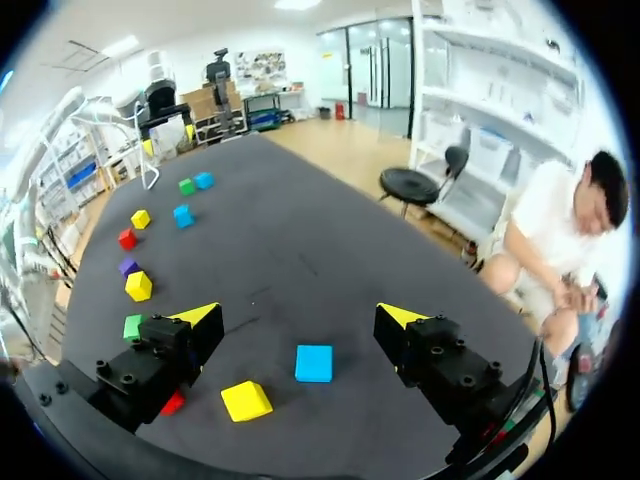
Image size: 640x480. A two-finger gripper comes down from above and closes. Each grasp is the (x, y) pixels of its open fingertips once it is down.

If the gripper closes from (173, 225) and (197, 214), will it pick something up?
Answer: Yes

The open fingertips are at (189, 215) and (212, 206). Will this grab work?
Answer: No

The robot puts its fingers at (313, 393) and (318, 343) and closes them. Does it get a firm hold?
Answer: Yes

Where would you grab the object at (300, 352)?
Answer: [[287, 366], [343, 367]]

